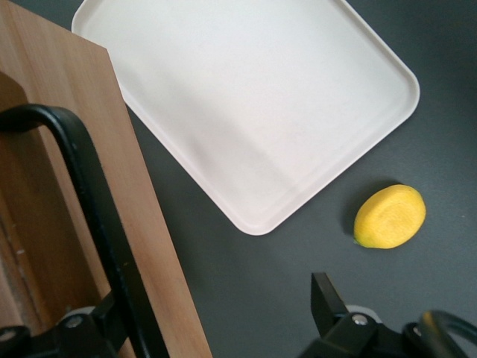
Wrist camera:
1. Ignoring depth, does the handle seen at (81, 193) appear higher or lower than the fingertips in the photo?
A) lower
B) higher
B) higher
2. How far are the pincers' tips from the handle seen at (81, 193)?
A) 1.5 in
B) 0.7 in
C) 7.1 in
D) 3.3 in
D) 3.3 in
